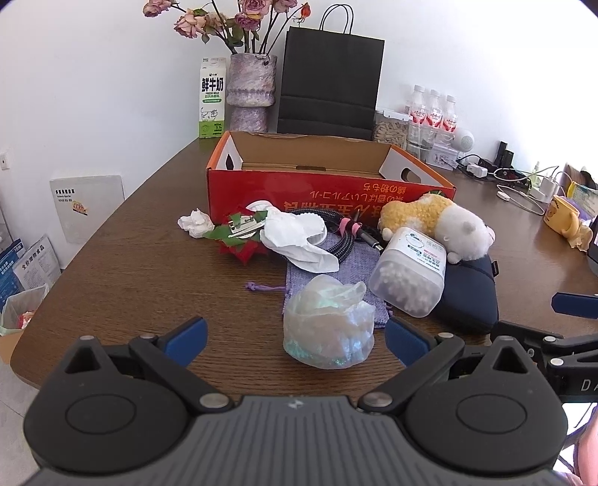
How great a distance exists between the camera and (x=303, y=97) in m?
0.647

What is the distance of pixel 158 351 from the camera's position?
0.260 ft

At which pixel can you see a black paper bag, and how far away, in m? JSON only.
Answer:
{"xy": [331, 80], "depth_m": 0.625}

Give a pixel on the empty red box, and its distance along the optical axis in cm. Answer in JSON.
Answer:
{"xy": [329, 187], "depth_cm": 31.7}

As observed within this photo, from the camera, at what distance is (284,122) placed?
68.3 centimetres

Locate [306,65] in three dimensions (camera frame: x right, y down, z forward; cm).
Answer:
(2.4, -47.2, 60.3)

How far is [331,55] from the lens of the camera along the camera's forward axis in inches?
23.18

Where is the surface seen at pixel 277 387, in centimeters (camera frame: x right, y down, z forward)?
(-1.3, 9.3, 17.4)

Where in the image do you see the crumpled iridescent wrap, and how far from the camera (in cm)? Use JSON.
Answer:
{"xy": [329, 323], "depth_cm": 15.9}

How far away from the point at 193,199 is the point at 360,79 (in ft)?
1.758

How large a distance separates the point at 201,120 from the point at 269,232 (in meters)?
0.600

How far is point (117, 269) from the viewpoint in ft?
0.814

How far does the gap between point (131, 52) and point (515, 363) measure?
1.053m

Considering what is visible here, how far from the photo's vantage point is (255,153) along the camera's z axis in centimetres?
50.7

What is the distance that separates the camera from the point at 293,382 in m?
0.178

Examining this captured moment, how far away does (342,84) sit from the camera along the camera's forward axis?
24.69 inches

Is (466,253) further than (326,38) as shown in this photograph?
No

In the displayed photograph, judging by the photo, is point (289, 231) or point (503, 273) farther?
point (503, 273)

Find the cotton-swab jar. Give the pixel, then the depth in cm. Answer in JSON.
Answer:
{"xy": [409, 277], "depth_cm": 21.8}

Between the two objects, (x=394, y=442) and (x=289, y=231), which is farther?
(x=289, y=231)

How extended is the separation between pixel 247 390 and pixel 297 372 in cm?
3.8

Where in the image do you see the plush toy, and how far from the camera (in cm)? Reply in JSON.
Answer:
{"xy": [441, 224], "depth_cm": 27.5}
